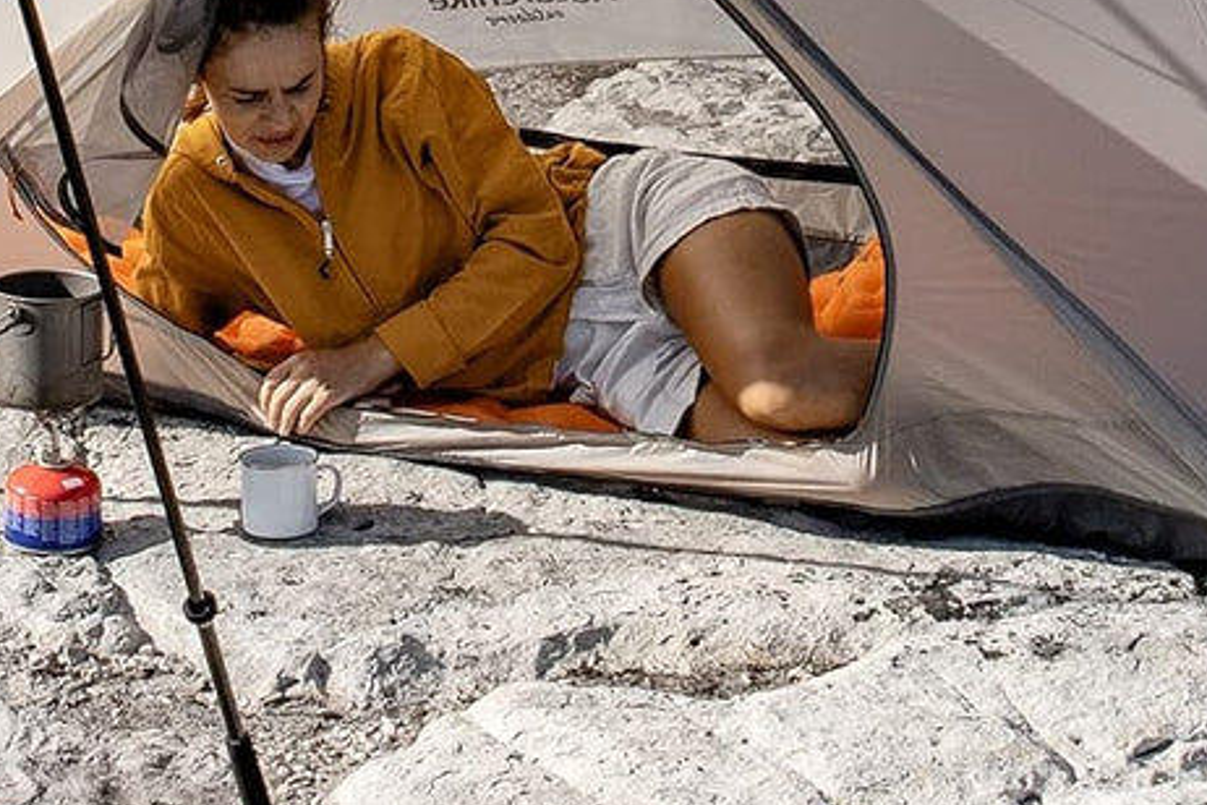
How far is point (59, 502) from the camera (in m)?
7.648
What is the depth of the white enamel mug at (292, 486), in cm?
777.7
